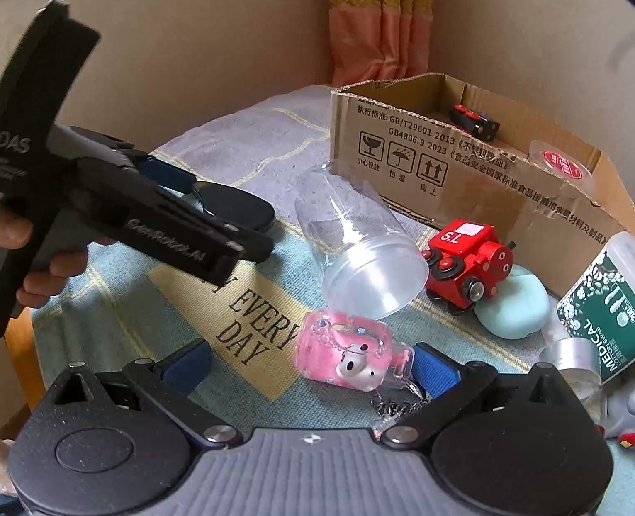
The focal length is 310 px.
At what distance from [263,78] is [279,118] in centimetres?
35.2

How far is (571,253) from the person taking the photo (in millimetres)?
151

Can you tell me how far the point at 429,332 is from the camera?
16.2 centimetres

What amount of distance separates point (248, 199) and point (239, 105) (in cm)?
49.3

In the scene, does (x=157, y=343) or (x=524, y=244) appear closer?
(x=157, y=343)

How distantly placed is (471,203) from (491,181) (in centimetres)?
2.3

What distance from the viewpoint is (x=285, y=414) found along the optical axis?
0.130 m

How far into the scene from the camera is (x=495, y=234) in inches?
6.15

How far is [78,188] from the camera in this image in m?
0.091

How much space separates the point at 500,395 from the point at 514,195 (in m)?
0.138

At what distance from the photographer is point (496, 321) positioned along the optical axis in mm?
150

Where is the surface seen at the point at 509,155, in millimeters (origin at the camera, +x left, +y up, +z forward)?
(-115, 63, 152)

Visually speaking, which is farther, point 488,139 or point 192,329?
point 488,139

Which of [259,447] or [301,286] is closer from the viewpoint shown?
[259,447]

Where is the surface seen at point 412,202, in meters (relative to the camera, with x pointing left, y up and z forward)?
(-0.071, 0.042, 0.221)

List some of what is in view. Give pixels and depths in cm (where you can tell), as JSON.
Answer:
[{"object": "keychain", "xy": [400, 397], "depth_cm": 11.9}, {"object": "red toy train", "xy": [468, 262], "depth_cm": 14.6}, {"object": "tipped clear jar", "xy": [360, 254]}, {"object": "pink earbud case", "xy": [344, 351], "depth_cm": 11.9}]

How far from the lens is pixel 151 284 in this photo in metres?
0.177

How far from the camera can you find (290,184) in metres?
0.253
